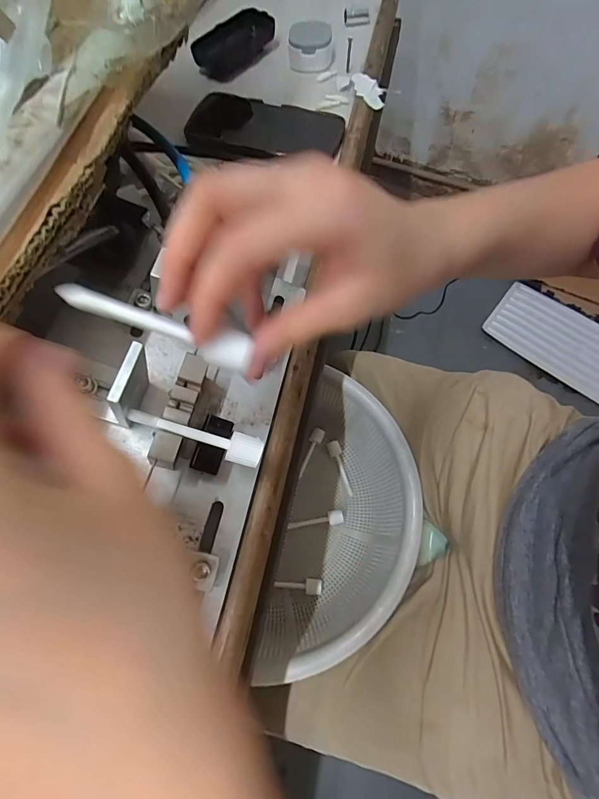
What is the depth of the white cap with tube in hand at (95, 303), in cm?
16.5
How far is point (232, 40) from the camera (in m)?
0.470
